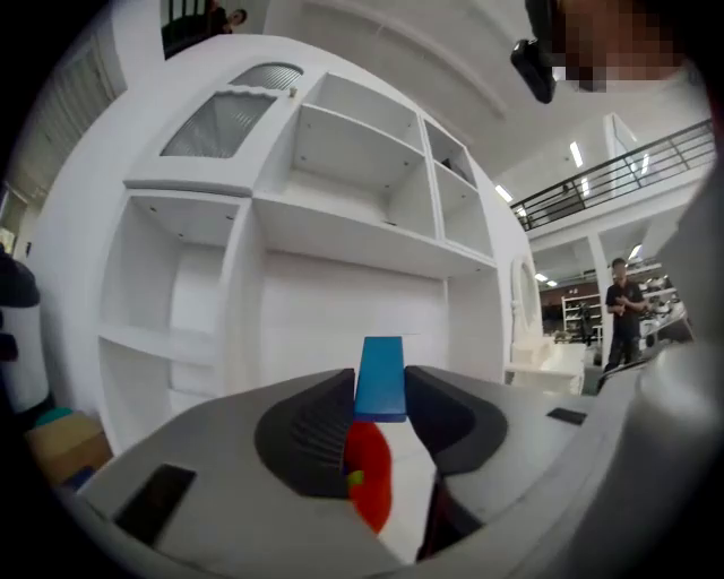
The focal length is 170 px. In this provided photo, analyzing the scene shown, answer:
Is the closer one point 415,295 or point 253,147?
point 253,147

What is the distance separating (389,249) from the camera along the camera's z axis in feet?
1.311

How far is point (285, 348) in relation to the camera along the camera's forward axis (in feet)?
1.296

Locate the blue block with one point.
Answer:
(381,378)

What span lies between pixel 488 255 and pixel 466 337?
11.83 inches

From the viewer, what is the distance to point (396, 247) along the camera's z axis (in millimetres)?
384

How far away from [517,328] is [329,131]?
4.590ft

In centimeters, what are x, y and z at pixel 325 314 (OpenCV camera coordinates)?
(-11.9, 7.1, 45.3)

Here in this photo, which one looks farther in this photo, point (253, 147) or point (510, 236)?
point (510, 236)

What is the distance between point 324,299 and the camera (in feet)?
1.502

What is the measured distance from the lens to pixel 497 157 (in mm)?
2478

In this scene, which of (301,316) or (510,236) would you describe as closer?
(301,316)

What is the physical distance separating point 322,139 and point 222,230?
13.94 inches

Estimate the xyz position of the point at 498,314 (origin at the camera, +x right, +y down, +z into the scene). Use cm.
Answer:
(41.0, 8.3, 46.5)

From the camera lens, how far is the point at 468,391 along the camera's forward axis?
0.062m

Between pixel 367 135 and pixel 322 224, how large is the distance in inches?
12.20

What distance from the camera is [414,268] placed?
52.8 centimetres

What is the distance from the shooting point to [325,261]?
475 mm
